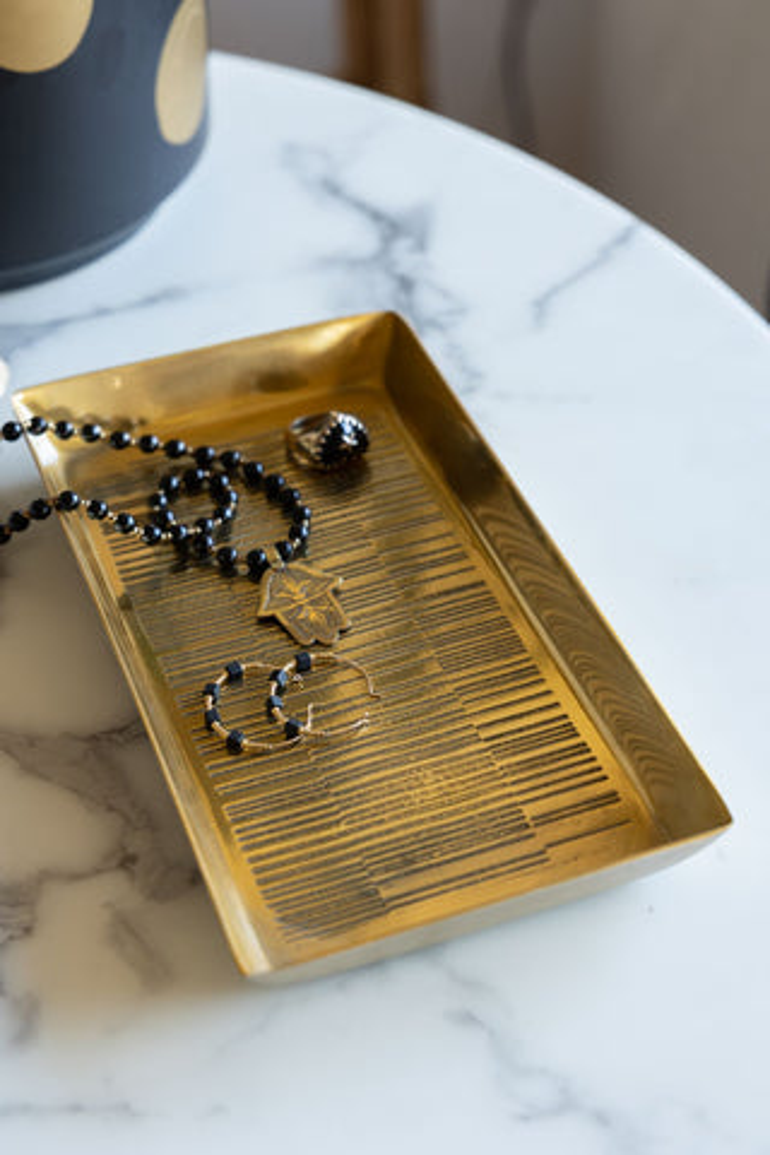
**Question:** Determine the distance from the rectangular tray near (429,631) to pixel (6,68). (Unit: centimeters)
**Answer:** about 19.1 centimeters

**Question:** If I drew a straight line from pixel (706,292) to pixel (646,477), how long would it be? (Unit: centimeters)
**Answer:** about 8.8 centimeters

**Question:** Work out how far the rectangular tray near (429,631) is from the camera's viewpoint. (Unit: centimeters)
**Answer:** about 55.9 centimeters

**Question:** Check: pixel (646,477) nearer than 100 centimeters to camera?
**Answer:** yes

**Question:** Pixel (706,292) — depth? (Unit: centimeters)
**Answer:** about 67.4 centimeters

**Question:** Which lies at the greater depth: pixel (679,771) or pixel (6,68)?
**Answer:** pixel (6,68)

